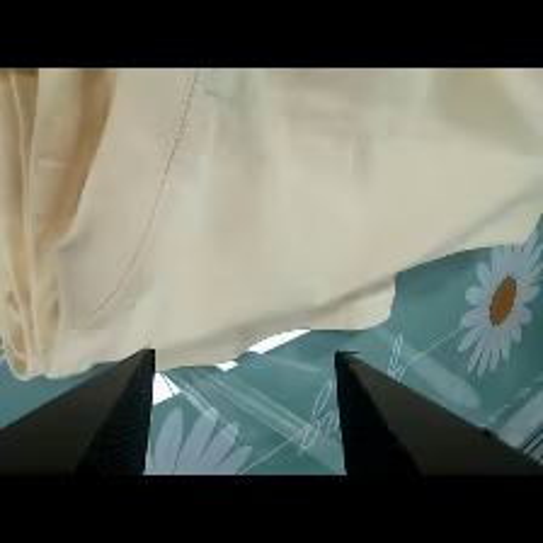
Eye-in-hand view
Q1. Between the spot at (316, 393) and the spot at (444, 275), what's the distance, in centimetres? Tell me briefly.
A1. The distance separating the spot at (316, 393) and the spot at (444, 275) is roughly 12.5 cm.

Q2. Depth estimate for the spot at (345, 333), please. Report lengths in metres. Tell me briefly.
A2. Along the camera's viewing axis, the spot at (345, 333) is 0.327 m out.

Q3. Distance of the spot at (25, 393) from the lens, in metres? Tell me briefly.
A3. The z-distance from the camera to the spot at (25, 393) is 0.211 m.

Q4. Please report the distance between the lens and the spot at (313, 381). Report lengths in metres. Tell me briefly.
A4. The distance from the camera to the spot at (313, 381) is 0.321 m.

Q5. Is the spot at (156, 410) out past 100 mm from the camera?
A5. Yes

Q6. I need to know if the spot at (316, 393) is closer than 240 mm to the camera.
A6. No

